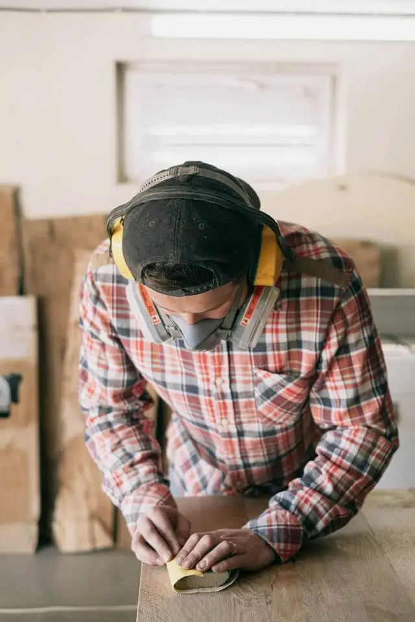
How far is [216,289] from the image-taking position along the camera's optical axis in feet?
3.32

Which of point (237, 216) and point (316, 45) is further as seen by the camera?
point (316, 45)

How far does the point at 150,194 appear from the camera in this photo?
3.09 ft

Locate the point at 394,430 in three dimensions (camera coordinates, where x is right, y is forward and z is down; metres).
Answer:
(0.40, 1.24, 0.26)

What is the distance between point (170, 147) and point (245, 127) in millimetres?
374

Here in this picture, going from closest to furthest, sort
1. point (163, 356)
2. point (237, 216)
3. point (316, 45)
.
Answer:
point (237, 216) → point (163, 356) → point (316, 45)

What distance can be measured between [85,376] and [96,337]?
120 millimetres

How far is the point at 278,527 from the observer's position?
3.74ft

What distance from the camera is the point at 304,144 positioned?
282cm

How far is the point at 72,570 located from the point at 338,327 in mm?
2038

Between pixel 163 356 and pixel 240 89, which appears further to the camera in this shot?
pixel 240 89

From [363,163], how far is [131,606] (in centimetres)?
221

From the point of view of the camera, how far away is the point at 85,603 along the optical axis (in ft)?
7.93

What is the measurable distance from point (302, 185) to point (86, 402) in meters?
1.62

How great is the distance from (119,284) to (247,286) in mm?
308

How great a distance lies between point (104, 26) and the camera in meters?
2.62

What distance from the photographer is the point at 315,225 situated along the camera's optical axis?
2.60 metres

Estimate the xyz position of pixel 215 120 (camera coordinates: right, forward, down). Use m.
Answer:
(0.04, 2.78, -0.91)

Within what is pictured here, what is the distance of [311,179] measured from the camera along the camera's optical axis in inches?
105

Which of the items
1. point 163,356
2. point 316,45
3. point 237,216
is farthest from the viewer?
point 316,45

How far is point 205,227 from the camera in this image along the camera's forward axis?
2.97ft

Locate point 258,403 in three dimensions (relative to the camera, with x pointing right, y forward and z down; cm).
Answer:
(11, 128, 21)

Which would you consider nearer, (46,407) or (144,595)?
(144,595)
